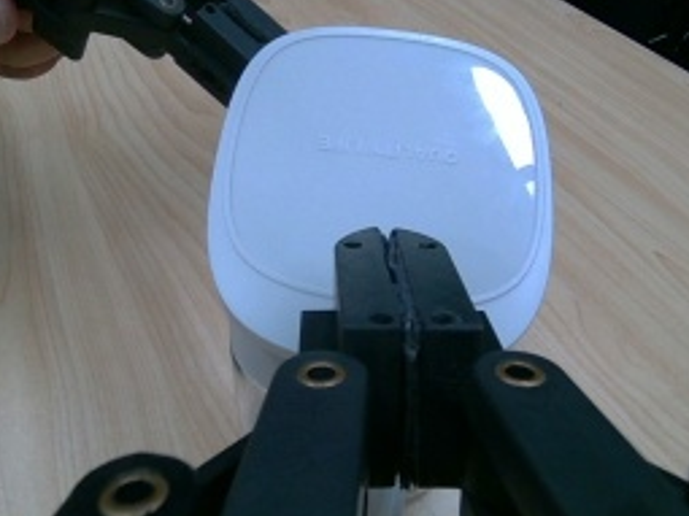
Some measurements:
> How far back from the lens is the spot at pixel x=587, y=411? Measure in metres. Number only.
0.064
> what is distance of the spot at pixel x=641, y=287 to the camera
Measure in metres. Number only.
0.287
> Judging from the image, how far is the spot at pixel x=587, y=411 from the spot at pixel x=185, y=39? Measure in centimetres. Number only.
16.0
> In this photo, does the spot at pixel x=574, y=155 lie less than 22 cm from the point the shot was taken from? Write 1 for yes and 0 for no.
0
